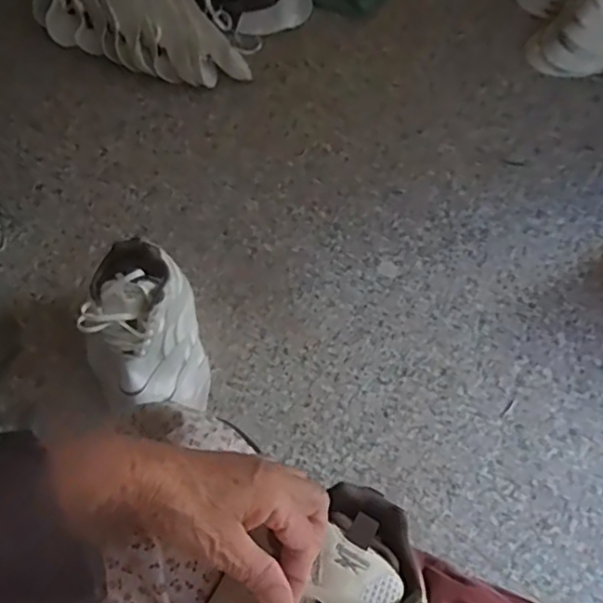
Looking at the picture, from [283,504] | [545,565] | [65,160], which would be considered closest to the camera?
[283,504]

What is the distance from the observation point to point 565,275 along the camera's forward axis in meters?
1.069

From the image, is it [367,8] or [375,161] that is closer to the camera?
[375,161]

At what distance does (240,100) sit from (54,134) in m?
0.352

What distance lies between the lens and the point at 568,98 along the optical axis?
128.0 cm

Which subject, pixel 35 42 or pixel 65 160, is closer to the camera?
pixel 65 160

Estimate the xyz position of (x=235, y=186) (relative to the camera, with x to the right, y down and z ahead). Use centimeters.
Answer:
(-11.8, -20.2, 108.3)

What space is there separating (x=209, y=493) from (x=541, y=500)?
695mm

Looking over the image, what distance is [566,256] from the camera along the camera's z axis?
1.088 meters

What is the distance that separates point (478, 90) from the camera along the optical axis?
1.263 metres

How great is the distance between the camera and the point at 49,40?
1.193 meters

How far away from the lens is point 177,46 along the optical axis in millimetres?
1132

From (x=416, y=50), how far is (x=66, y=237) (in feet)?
2.633

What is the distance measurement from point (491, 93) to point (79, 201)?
0.818 m

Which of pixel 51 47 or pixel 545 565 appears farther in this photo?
pixel 51 47

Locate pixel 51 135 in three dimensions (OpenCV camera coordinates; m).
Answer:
(-0.457, -0.304, 1.093)

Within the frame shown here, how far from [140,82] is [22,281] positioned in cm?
46.5

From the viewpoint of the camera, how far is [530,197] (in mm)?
1144

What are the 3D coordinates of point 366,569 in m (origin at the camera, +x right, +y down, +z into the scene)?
(0.040, 0.168, 0.388)

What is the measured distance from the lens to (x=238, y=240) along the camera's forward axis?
1.033m

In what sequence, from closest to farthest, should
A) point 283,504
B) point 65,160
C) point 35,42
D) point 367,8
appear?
1. point 283,504
2. point 65,160
3. point 35,42
4. point 367,8

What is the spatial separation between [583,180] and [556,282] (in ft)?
0.787

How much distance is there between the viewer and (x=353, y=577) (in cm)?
38.3
